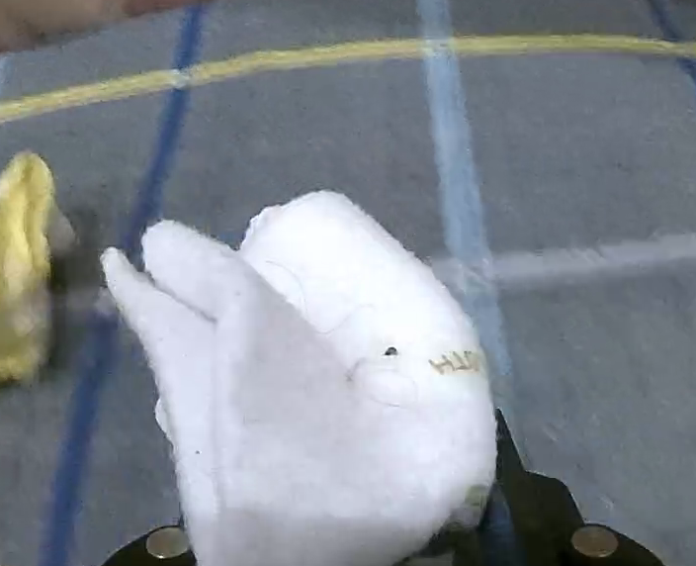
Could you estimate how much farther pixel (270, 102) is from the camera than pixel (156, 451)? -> 7.7 cm behind.
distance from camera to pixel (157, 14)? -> Around 25.4 cm.
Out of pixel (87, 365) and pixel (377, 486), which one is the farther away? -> pixel (87, 365)
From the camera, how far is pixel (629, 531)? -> Roughly 10.5 cm from the viewpoint.
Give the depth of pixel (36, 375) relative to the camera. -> The depth is 15.6 cm.
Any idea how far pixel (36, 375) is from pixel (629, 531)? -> Around 15.5 cm, point to point.
